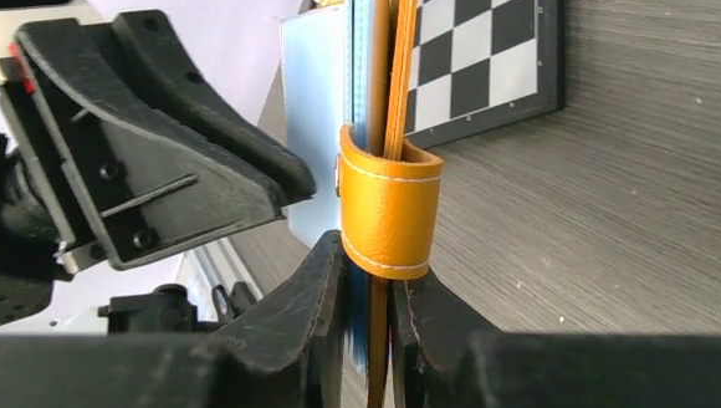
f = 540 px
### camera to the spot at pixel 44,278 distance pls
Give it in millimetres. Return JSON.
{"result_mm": 306}

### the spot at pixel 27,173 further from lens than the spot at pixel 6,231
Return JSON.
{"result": false}

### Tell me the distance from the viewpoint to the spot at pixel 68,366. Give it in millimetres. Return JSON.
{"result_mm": 34}

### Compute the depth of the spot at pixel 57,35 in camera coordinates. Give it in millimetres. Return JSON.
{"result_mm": 204}

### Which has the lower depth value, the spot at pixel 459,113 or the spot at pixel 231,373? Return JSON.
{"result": "spot at pixel 231,373"}

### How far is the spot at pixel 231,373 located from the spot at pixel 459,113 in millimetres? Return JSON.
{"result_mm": 335}

